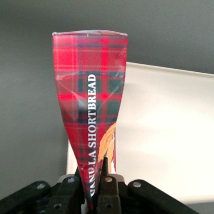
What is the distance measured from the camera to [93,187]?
0.10 meters

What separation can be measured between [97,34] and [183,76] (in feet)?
1.01

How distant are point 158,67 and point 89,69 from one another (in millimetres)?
271

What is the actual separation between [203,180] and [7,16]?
0.48 m

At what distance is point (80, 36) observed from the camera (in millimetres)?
87

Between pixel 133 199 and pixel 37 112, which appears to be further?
pixel 37 112

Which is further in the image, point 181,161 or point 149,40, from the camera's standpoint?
point 181,161

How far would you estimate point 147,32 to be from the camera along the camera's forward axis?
12.85 inches

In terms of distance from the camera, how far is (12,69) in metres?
0.27

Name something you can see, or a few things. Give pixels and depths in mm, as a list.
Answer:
- box (90, 93): 92 mm
- tray (184, 133): 353 mm

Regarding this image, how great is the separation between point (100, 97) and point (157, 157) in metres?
0.28

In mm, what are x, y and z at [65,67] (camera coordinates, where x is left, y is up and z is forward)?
(21, 20, 89)

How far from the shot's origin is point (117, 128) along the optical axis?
0.31 metres

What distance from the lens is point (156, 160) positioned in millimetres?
336

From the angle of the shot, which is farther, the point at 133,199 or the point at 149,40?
the point at 149,40

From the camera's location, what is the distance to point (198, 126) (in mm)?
362

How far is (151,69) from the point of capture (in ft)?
1.08

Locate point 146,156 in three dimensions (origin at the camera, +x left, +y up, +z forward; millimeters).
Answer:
(-75, -95, 330)
